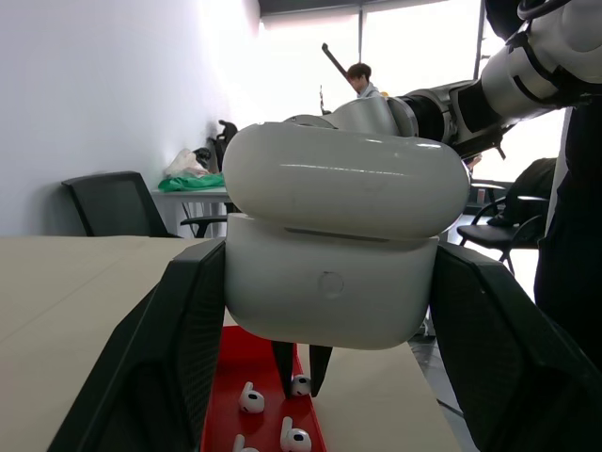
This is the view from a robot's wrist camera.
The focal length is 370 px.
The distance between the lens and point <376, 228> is 3.1 in.
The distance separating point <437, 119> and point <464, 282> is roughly 10.4 in.
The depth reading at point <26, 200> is 34.9 in.
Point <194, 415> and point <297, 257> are 1.5 in apart.
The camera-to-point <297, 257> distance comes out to 3.3 in.
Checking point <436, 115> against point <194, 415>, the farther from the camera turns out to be point <436, 115>.
